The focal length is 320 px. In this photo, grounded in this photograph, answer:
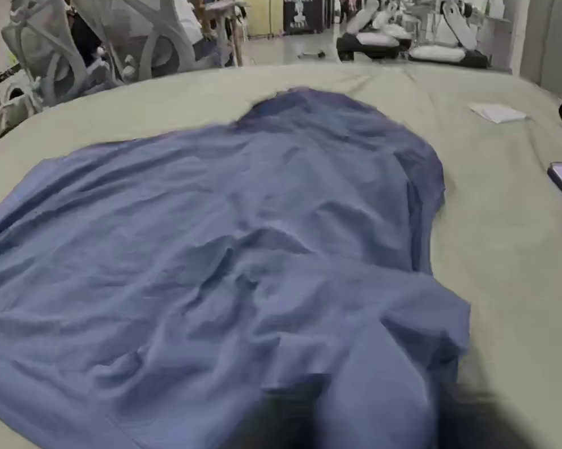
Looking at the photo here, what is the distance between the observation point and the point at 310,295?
6.92 inches

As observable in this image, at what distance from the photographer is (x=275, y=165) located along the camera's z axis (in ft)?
1.092

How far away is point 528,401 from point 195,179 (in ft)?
1.110

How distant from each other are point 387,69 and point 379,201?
0.671 metres

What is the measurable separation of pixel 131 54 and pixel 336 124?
1219mm

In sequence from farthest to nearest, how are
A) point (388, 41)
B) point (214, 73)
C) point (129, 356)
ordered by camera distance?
1. point (388, 41)
2. point (214, 73)
3. point (129, 356)

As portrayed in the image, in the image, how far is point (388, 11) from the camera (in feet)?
10.587

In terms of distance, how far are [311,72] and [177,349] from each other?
0.765m

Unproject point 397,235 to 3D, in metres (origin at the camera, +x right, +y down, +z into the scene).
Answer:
(0.082, 0.007, 0.218)

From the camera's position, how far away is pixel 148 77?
125.4 centimetres

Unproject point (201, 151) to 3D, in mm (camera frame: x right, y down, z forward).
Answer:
(-102, -89, 398)

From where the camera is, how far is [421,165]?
0.277 meters

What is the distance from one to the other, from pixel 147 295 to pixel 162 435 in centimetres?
10.3

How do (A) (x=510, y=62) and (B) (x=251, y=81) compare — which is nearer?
(B) (x=251, y=81)

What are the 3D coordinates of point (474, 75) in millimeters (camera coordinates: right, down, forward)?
(497, -424, 709)

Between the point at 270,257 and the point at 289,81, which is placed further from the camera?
the point at 289,81

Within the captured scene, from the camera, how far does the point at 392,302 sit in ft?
0.502

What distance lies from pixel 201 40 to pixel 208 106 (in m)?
1.013

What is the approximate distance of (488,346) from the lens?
0.146 m

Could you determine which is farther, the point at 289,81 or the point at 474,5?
the point at 474,5

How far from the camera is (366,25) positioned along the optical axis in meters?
3.227

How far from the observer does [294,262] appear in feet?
0.684

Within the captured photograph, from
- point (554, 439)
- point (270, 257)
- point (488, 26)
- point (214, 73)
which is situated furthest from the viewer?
point (488, 26)
